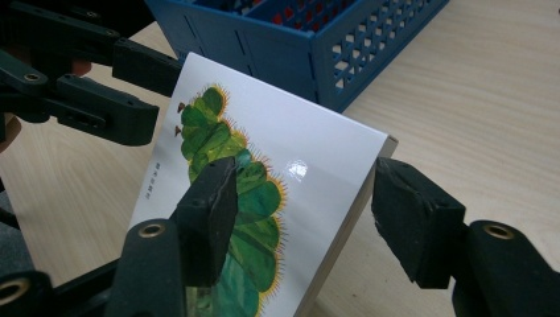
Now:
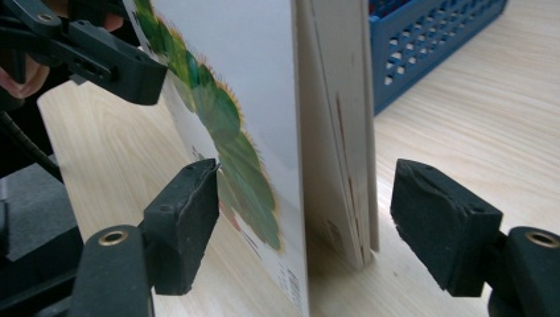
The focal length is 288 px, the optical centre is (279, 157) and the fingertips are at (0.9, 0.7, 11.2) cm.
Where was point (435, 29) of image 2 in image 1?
[380, 30]
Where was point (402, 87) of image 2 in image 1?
[355, 90]
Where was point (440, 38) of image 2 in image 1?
[388, 37]
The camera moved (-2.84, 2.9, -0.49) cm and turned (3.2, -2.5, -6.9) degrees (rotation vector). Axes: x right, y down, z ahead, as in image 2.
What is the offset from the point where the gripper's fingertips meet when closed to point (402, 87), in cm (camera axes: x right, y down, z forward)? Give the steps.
Match in image 1: (355, 90)
Lens distortion: small
With the camera's turn undone = (355, 90) rotated by (-3.2, 2.5, 6.9) degrees = (374, 116)
Shift in y = 116 - 87 = 29 px
Pixels from centre = 116 - 157 = -41 px
Depth = (focal length * move down - pixels from centre * move ahead) / shift = (288 * 2.9 - (-41) * (-0.49)) / 29 = (835.2 - 20.09) / 29 = 815.11 / 29 = 28.1 cm
Right of the camera = (x - centre x) * depth / focal length = (402 - 279) * 28.1 / 288 = 12.0 cm
Down from the camera = (y - centre y) * depth / focal length = (87 - 157) * 28.1 / 288 = -6.8 cm
From the fingertips = (right, down, depth) - fingertips = (12.0, -6.8, 28.1) - (0.9, 0.7, 11.2) = (11.1, -7.5, 16.9) cm
Between the fingers? no
